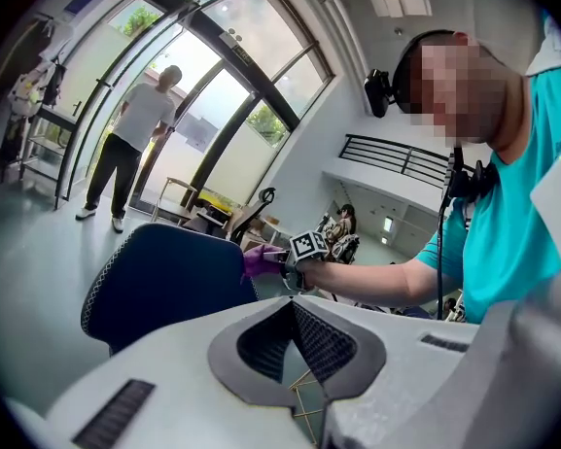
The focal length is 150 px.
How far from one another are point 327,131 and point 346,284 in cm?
341.1

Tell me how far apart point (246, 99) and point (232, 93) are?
0.237m

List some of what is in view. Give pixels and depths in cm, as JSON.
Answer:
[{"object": "cloth", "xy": [262, 261], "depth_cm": 45.9}]

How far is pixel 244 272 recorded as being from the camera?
1.441 ft

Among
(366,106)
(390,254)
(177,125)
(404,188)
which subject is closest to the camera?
(177,125)

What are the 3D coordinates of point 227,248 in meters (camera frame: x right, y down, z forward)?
(-0.150, 0.068, 0.406)

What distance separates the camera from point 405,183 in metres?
2.151

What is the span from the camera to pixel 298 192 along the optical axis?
3.097m

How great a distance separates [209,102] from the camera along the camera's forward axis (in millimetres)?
1592

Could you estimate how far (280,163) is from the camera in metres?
2.547

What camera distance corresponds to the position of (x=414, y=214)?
264.4cm

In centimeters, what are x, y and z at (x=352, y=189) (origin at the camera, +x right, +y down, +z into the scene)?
(205.7, -102.3, 387.2)

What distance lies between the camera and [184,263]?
0.983 ft

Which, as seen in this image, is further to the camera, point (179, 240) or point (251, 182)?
point (251, 182)

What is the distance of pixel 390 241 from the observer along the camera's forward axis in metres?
4.850

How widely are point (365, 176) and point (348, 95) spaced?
2167 mm

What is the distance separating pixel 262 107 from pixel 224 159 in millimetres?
1140

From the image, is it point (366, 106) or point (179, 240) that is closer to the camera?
point (179, 240)
